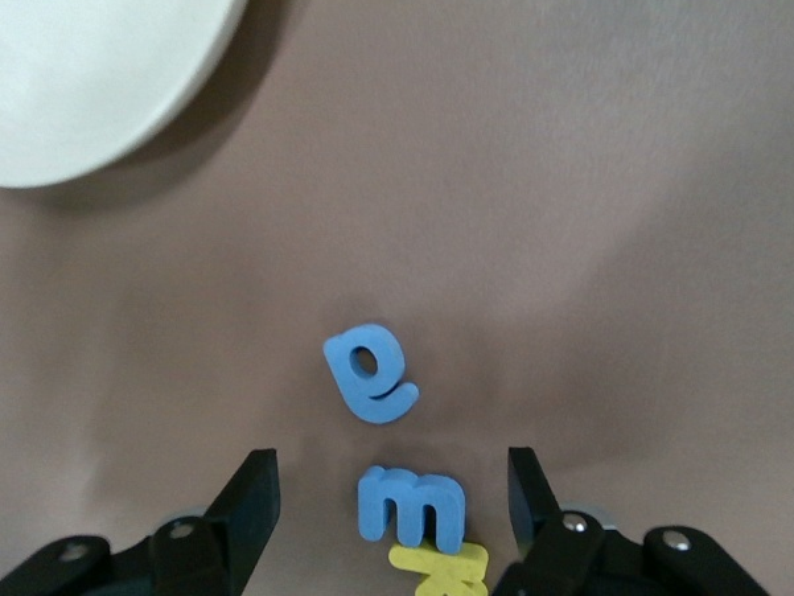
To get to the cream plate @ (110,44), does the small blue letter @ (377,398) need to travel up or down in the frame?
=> up
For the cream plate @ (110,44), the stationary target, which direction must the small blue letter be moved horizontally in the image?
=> left
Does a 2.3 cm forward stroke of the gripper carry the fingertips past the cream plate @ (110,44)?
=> no
